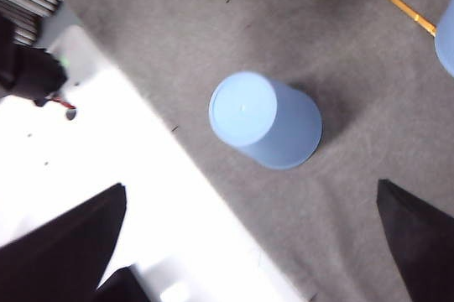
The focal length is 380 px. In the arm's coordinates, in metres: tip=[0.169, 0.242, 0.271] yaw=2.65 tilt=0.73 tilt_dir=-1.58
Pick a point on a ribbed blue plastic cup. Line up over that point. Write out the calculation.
Ribbed blue plastic cup: pixel (268, 120)
Spot straight below the gripper: (355, 202)
Gap right in the image ≈ -0.044 m
Gap up in the image ≈ 0.056 m
Image right, in the arm's axes = (cos(yaw), sin(yaw)) = (cos(2.65), sin(2.65)) = (-0.882, 0.472)
Image up, in the arm's axes = (-sin(yaw), cos(yaw)) = (-0.472, -0.882)
Move = gap right · image right + gap up · image up = -0.044 · (-0.882, 0.472) + 0.056 · (-0.472, -0.882) = (0.012, -0.070) m
Goal = tip + move = (0.169, 0.242) + (0.012, -0.070) = (0.181, 0.172) m
Length of the move = √(0.012² + (-0.070)²) = 0.071 m
Lined up before moving (within 0.02 m)? 0.071 ≥ 0.02, so no
